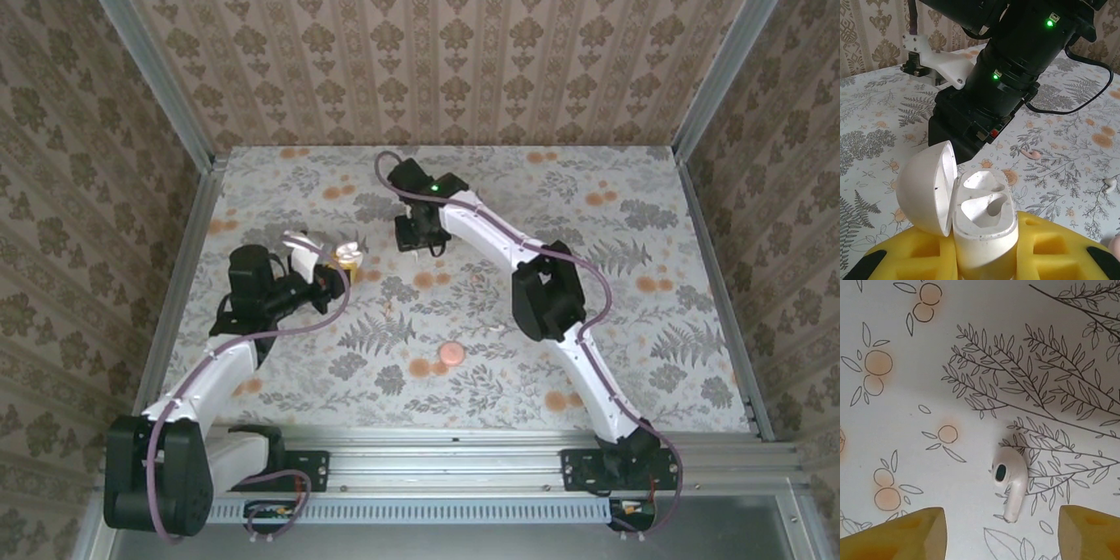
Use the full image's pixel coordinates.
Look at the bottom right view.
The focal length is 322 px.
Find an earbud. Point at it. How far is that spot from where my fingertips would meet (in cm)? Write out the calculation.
Where the fingertips would meet: at (1002, 520), depth ≈ 9.3 cm
Earbud: at (1010, 481), depth ≈ 13.1 cm
Ahead = object depth - fingertip depth = 13.1 - 9.3 = 3.8 cm
Right of the fingertips ≈ 0.4 cm
Down from the fingertips ≈ -0.2 cm
Straight-line distance = √(ahead² + right² + down²) = √(3.8² + 0.4² + (-0.2)²) = 3.8 cm
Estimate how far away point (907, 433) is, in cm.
14.0
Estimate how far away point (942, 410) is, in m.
0.137
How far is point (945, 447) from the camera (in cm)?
13.8
